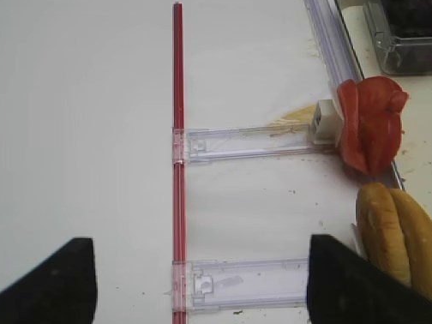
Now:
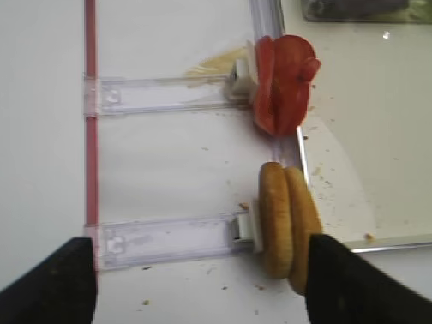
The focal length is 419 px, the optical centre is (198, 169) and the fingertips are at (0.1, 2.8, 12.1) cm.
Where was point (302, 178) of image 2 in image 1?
[407, 194]
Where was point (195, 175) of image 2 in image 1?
[284, 216]
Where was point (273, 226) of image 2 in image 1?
[382, 239]
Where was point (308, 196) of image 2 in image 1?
[418, 206]
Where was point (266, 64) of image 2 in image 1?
[350, 100]
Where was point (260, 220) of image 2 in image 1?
[363, 245]
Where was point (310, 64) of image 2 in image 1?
[397, 97]
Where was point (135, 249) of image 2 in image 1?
[224, 291]
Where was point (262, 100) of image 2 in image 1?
[350, 135]
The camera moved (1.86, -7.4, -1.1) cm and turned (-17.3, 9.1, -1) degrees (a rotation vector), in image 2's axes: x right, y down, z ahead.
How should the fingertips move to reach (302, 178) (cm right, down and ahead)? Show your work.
In image 1: (407, 194)
Lens distortion: small
With the camera's turn undone = (407, 194) rotated by (17.3, -9.1, 1) degrees = (334, 71)
Parallax in y = 71 − 178 = -107 px
Pixels from centre = 71 − 169 = -98 px
Depth = (focal length × move down − pixels from centre × move ahead) ÷ parallax = (419 × (-7.4) − (-98) × (-1.1)) ÷ (-107) = (-3100.6 − 107.8) ÷ (-107) = -3208.4 ÷ (-107) = 30.0 cm
Right of the camera = (x − centre x) × depth ÷ focal length = (302 − 198) × 30.0 ÷ 419 = 7.4 cm
Down from the camera = (y − centre y) × depth ÷ focal length = (178 − 169) × 30.0 ÷ 419 = 0.6 cm
Offset = (right, down, depth) − fingertips = (7.4, 0.6, 30.0) − (0.1, 2.8, 12.1) = (7.3, -2.2, 17.9) cm
Would closing now pinch that exact spot? no
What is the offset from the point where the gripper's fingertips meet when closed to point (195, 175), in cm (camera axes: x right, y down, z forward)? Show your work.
In image 1: (284, 216)
Lens distortion: small
With the camera's turn undone = (284, 216) rotated by (17.3, -9.1, 1) degrees = (217, 89)
Parallax in y = 89 − 175 = -86 px
Pixels from centre = 89 − 169 = -80 px
Depth = (focal length × move down − pixels from centre × move ahead) ÷ parallax = (419 × (-7.4) − (-80) × (-1.1)) ÷ (-86) = (-3100.6 − 88) ÷ (-86) = -3188.6 ÷ (-86) = 37.1 cm
Right of the camera = (x − centre x) × depth ÷ focal length = (195 − 198) × 37.1 ÷ 419 = -0.3 cm
Down from the camera = (y − centre y) × depth ÷ focal length = (175 − 169) × 37.1 ÷ 419 = 0.5 cm
Offset = (right, down, depth) − fingertips = (-0.3, 0.5, 37.1) − (0.1, 2.8, 12.1) = (-0.4, -2.3, 25.0) cm
Would closing now pinch that exact spot? no
